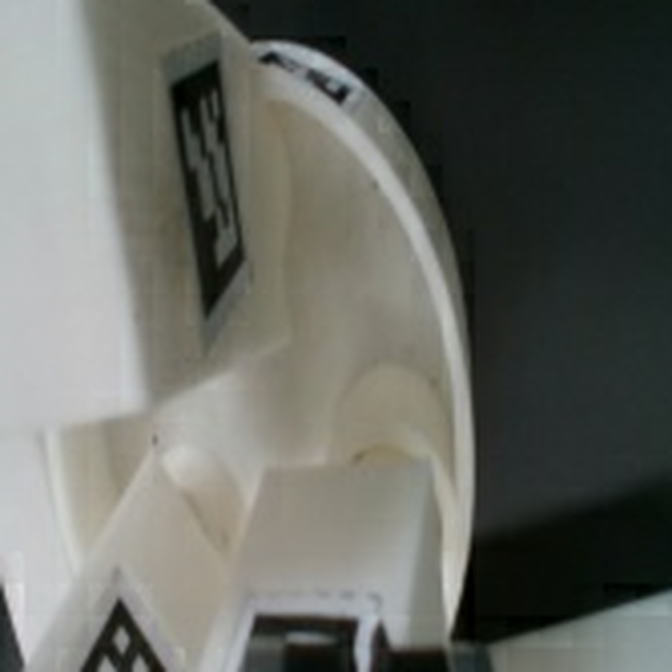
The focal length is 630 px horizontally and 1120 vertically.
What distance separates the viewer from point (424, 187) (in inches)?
5.81

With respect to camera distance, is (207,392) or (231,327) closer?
(231,327)

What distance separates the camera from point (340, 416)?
159 mm

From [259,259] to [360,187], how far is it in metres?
0.036

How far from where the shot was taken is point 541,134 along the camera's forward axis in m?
0.150

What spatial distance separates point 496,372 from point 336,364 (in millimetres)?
41

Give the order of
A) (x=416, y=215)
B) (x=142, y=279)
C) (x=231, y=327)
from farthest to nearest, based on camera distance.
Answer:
1. (x=416, y=215)
2. (x=231, y=327)
3. (x=142, y=279)

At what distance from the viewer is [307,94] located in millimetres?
128

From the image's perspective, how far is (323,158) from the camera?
0.148 meters

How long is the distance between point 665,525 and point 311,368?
9.2 cm

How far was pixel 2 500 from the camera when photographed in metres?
0.158

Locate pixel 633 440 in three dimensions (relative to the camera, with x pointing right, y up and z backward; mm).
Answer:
(74, -15, -160)

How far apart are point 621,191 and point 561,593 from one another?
0.201 ft

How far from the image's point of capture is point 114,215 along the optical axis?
7.4 cm

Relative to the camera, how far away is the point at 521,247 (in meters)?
0.156

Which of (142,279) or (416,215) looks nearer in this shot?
(142,279)

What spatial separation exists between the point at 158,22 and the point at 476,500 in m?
0.114

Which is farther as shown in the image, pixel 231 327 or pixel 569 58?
pixel 569 58

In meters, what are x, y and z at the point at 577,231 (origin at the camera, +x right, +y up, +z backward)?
(0.057, 0.014, -0.153)

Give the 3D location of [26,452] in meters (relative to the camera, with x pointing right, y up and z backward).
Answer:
(-0.076, -0.016, -0.154)

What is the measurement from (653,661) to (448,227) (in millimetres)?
76

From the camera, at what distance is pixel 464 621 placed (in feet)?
0.579

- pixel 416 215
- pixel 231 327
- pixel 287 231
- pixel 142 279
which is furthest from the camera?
pixel 287 231
